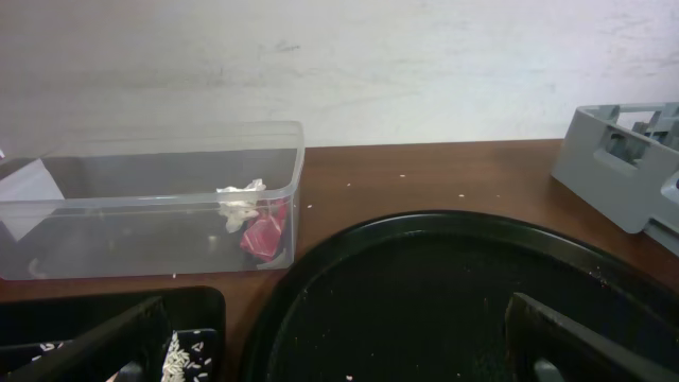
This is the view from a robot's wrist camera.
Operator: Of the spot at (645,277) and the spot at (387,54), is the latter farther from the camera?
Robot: yes
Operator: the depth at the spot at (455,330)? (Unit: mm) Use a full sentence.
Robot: The depth of the spot at (455,330) is 278 mm.
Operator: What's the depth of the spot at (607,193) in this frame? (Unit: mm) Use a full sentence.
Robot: The scene depth at the spot at (607,193) is 416 mm.
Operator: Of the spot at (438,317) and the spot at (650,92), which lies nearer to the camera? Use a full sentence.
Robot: Looking at the spot at (438,317) and the spot at (650,92), what sits nearer the lens is the spot at (438,317).
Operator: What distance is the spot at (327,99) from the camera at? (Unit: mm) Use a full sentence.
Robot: The spot at (327,99) lies at roughly 584 mm from the camera.
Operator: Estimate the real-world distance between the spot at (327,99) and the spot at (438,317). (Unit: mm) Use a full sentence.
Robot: The 3D distance between the spot at (327,99) and the spot at (438,317) comes to 408 mm.
